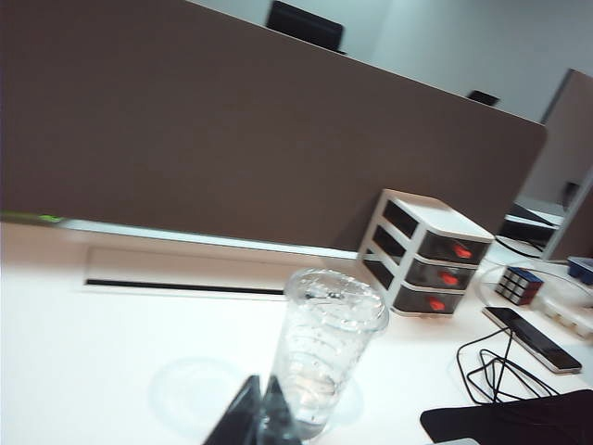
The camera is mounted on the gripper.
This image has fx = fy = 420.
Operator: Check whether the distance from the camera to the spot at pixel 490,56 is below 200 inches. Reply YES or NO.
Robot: YES
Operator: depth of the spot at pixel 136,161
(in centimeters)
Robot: 59.6 centimeters
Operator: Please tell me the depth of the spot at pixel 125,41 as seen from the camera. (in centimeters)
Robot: 52.5 centimeters
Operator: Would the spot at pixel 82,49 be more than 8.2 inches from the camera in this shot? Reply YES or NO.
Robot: YES
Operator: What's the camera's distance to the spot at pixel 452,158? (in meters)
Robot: 0.767 meters
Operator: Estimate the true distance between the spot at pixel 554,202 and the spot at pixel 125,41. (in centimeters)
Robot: 125.3 centimeters
